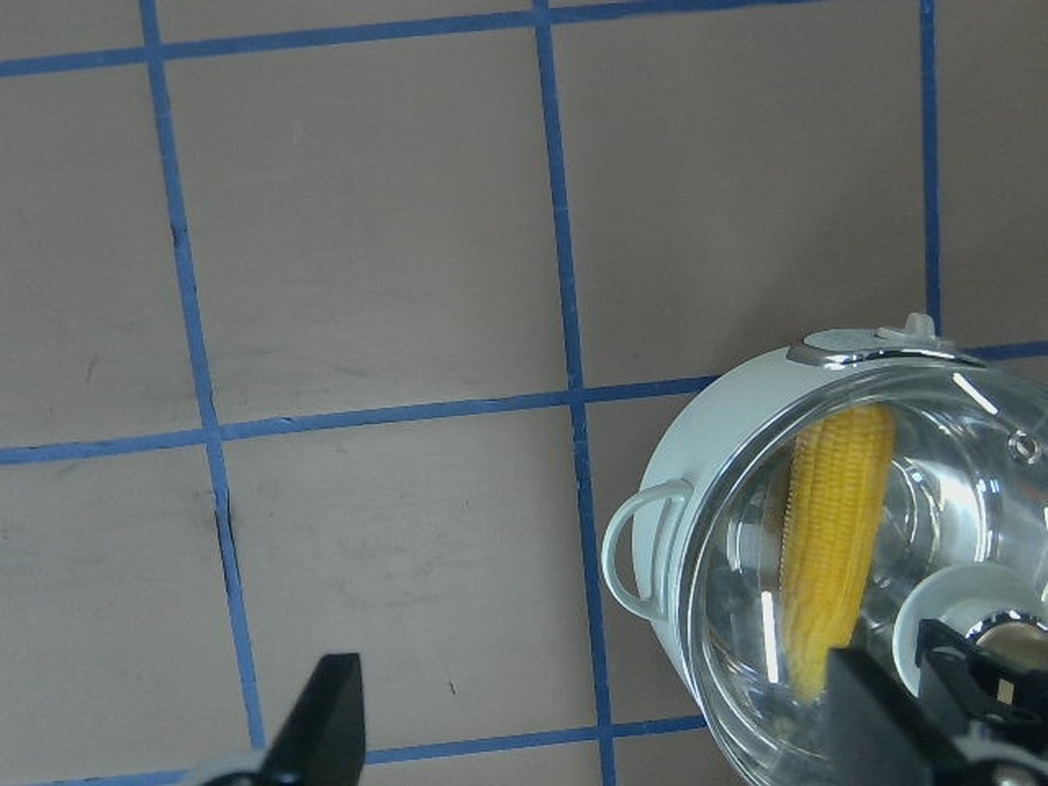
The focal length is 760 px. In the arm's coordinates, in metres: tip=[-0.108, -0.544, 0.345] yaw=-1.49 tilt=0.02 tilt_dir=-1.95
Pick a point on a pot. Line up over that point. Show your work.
Pot: pixel (721, 490)
Going straight down, the gripper lands at: (536, 422)
Gap right in the picture ≈ 0.086 m
Gap up in the picture ≈ -0.014 m
Picture right, in the arm's axes = (cos(yaw), sin(yaw)) = (cos(-1.49), sin(-1.49)) = (0.081, -0.997)
Picture up, in the arm's axes = (-sin(yaw), cos(yaw)) = (0.997, 0.081)
Move = gap right · picture right + gap up · picture up = 0.086 · (0.081, -0.997) + (-0.014) · (0.997, 0.081) = (-0.007, -0.087) m
Target = tip + move = (-0.108, -0.544) + (-0.007, -0.087) = (-0.115, -0.631) m
Length of the move = √((-0.007)² + (-0.087)²) = 0.087 m
Lined up already (within 0.02 m)? 0.087 ≥ 0.02, so no
